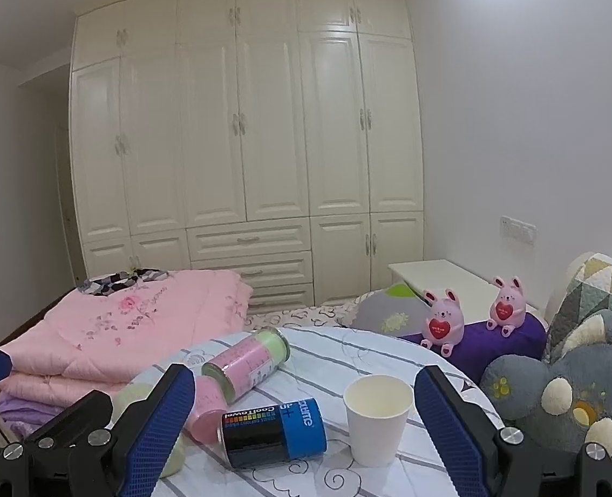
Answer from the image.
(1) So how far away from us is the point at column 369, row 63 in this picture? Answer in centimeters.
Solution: 192.9 centimeters
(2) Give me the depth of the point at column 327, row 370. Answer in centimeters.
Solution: 49.2 centimeters
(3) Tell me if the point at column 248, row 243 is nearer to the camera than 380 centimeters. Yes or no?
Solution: yes
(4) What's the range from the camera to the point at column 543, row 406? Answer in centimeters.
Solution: 57.7 centimeters
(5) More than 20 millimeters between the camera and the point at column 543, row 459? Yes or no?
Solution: yes
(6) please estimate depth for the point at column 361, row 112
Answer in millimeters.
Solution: 1996 millimeters
